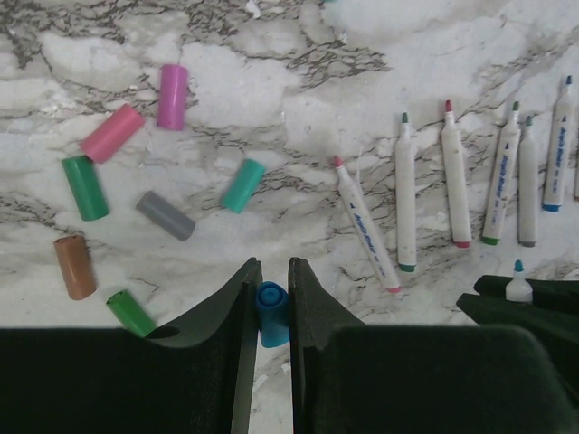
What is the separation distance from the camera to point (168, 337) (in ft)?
0.23

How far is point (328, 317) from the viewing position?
0.08 metres

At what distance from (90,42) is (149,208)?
80 mm

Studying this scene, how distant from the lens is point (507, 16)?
0.818ft

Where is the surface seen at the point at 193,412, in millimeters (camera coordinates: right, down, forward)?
(-15, 29, 54)

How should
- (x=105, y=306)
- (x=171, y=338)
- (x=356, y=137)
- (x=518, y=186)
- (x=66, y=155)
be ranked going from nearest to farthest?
(x=171, y=338) → (x=66, y=155) → (x=105, y=306) → (x=356, y=137) → (x=518, y=186)

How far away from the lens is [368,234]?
234mm

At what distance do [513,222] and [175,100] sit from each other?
0.29 metres

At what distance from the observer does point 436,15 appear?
0.745 feet

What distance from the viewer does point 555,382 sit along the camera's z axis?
31 millimetres

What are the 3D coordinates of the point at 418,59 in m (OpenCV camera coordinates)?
(0.082, -0.106, 0.229)

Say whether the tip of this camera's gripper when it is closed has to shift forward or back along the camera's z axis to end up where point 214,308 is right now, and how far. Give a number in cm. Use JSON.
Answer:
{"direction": "back", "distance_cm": 5.9}

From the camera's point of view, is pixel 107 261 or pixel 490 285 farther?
pixel 490 285

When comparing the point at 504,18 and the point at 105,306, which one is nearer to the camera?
the point at 105,306

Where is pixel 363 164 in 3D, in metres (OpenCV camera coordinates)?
(0.046, -0.038, 0.232)

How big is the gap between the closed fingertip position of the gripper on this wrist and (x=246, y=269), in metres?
0.02

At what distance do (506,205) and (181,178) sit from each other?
245 millimetres

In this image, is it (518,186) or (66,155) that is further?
(518,186)

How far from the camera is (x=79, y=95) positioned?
0.16 meters

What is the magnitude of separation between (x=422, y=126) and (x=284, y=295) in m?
0.17

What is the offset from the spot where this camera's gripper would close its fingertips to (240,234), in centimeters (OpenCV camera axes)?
(-2.4, -1.1, 6.1)

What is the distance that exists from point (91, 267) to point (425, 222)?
22.1cm

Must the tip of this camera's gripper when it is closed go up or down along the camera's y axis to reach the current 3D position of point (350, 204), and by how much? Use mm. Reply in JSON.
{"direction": "up", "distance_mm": 29}

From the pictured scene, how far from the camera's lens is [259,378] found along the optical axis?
0.788ft

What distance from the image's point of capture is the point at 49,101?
0.16 meters

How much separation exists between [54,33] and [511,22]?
0.29m

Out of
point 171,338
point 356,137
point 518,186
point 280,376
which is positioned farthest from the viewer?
point 518,186
